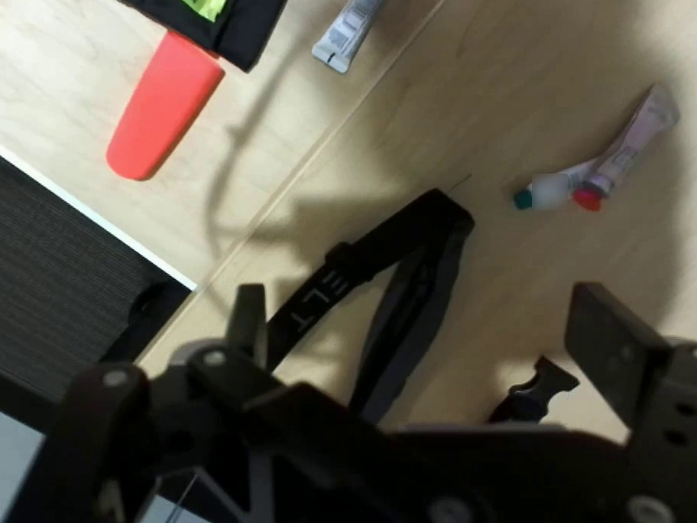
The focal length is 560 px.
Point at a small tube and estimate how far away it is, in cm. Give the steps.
Position in the image: (656, 116)
Endpoints: (586, 209), (670, 96)
Size in the image = √((670 − 586)² + (209 − 96)²) = 141 px
True size ≈ 8.2 cm
Depth = focal length × true size ÷ size in the image = 560 × 8.2 ÷ 141 = 32.6 cm
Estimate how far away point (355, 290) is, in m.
0.388
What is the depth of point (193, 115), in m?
0.405
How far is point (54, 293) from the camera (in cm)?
123.2
